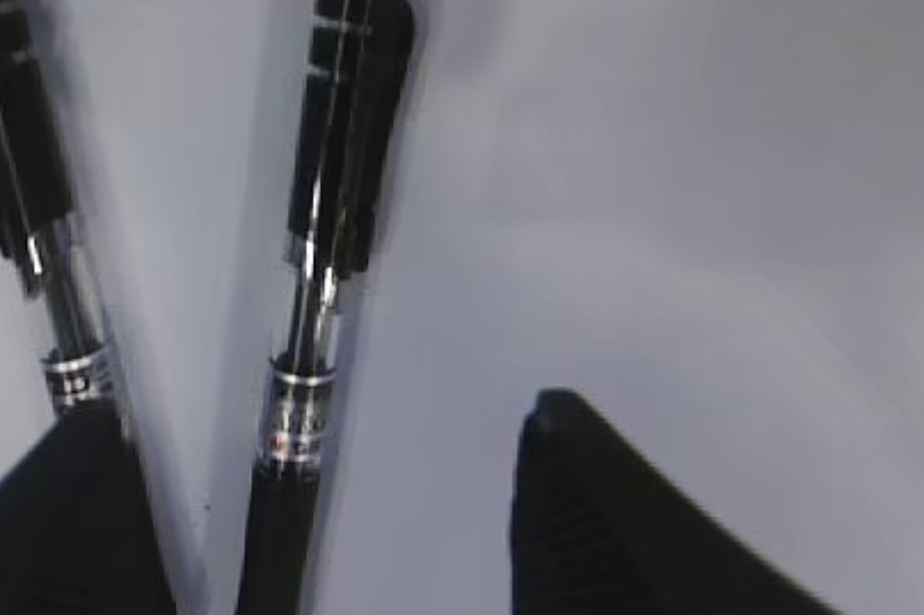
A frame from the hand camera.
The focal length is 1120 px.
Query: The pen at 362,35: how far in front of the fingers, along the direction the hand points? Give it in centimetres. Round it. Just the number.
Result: 7
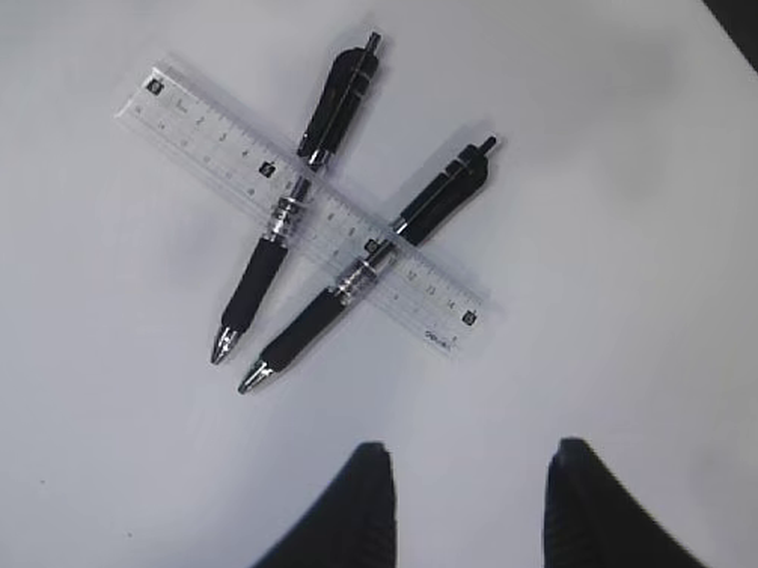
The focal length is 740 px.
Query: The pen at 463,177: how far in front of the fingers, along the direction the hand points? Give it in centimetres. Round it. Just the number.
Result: 20
